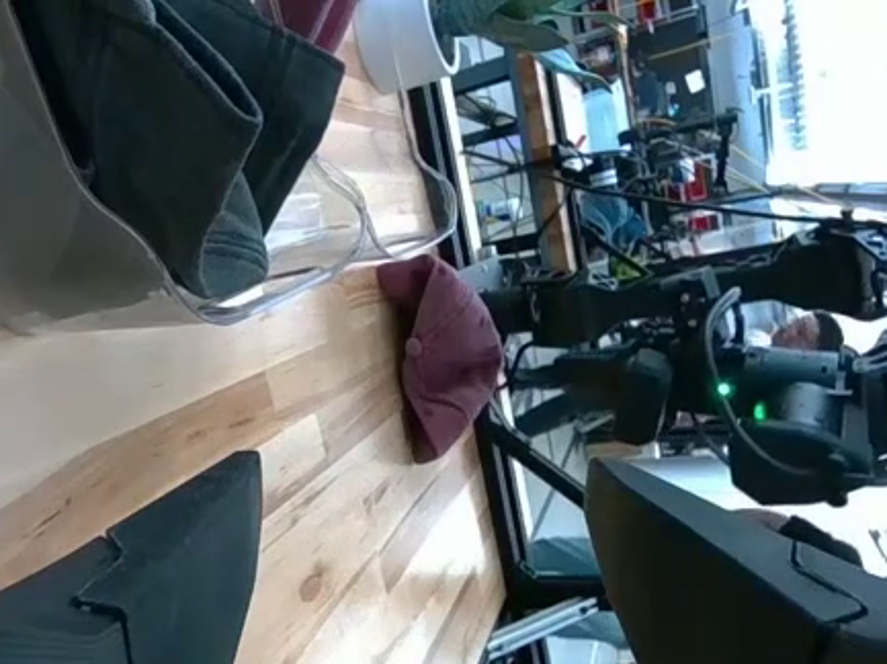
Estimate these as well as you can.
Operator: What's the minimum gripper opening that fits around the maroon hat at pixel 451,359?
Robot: 9.2 cm.
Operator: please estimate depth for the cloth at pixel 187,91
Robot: 20.0 cm.
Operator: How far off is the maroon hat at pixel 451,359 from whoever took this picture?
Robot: 62.3 cm.
